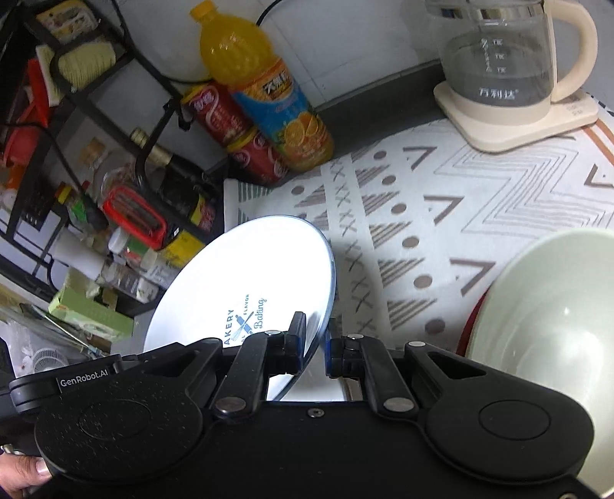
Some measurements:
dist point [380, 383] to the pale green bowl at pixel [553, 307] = 0.155 meters.
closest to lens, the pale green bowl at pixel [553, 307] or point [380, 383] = Point [380, 383].
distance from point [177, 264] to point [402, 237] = 0.274 meters.
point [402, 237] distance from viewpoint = 0.277 meters.
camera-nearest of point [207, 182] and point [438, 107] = Point [438, 107].
